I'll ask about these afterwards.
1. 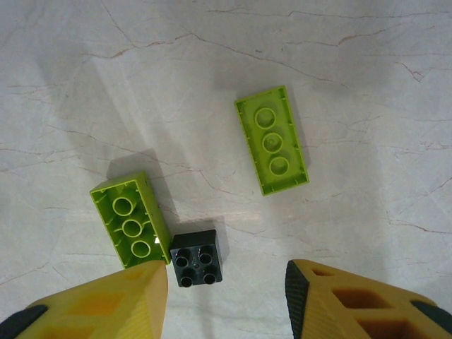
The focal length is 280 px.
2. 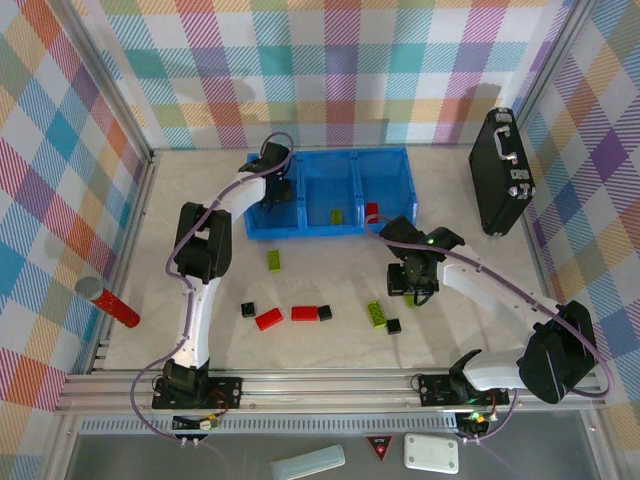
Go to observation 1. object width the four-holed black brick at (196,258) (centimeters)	3.2
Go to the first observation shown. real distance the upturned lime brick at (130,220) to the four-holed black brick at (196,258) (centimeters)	5.1
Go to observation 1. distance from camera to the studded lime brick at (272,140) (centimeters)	17.7
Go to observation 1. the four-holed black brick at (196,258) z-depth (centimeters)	19.0
